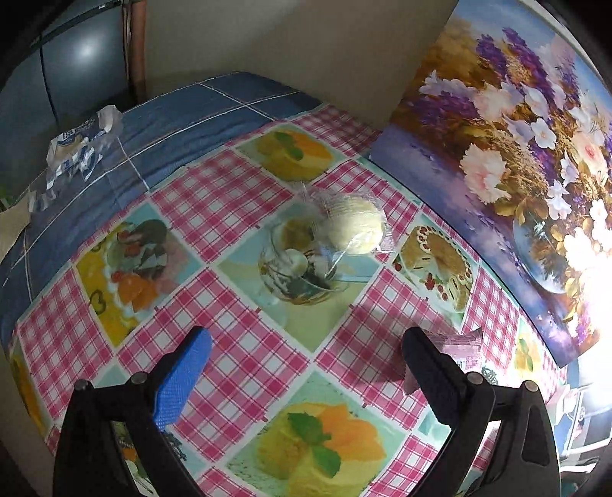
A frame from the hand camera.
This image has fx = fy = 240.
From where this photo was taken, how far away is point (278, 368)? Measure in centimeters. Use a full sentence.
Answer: In this image, the depth of point (278, 368) is roughly 17 centimeters.
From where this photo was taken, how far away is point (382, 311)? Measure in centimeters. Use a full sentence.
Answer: In this image, the depth of point (382, 311) is roughly 21 centimeters.
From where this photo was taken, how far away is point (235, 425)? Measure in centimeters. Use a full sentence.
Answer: In this image, the depth of point (235, 425) is roughly 14 centimeters.
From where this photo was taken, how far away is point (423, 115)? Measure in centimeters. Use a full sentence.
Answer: In this image, the depth of point (423, 115) is roughly 24 centimeters.
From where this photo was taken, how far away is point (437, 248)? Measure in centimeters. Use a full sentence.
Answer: In this image, the depth of point (437, 248) is roughly 26 centimeters.
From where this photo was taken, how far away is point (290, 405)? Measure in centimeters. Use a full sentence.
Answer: In this image, the depth of point (290, 405) is roughly 16 centimeters.
